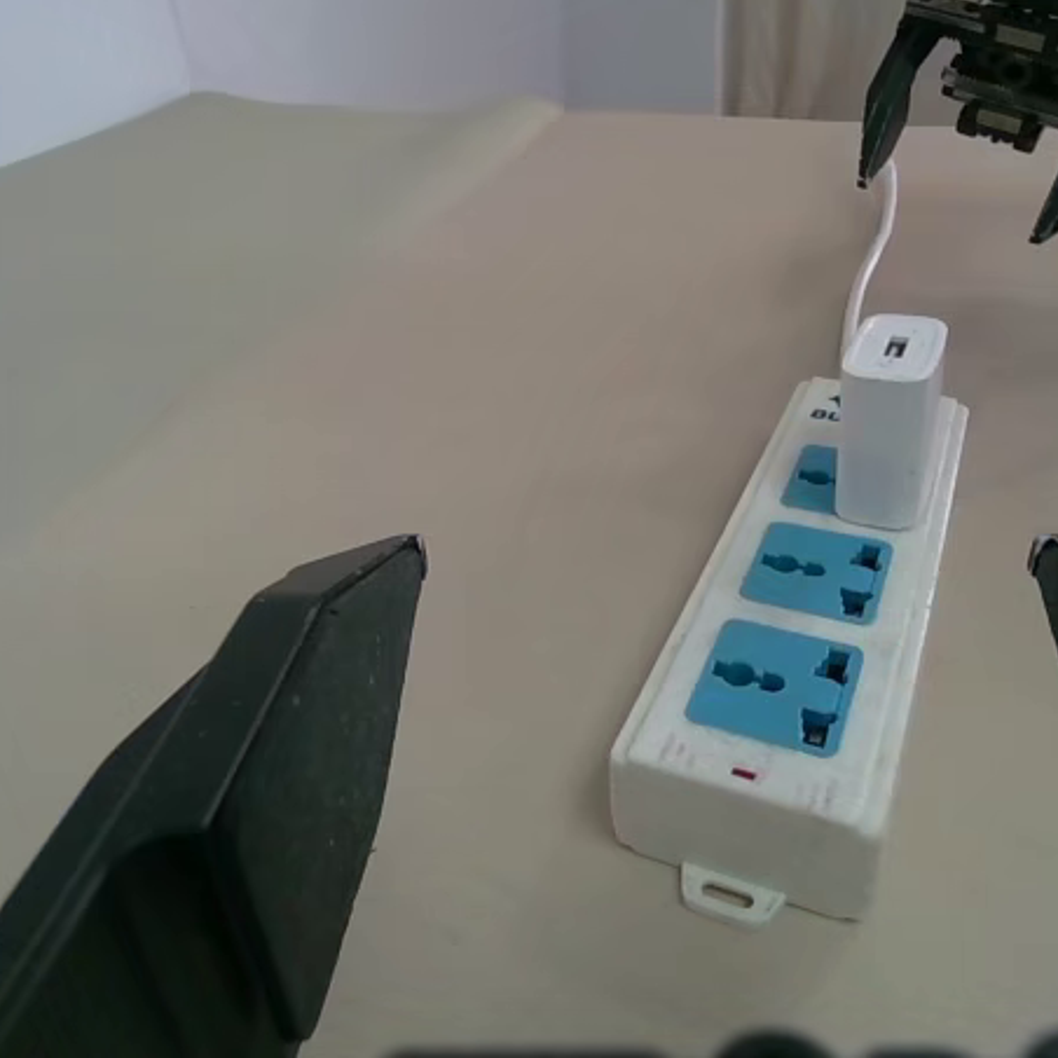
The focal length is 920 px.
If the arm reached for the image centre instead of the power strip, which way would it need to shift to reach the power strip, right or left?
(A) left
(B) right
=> (B) right
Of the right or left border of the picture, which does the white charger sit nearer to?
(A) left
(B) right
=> (B) right
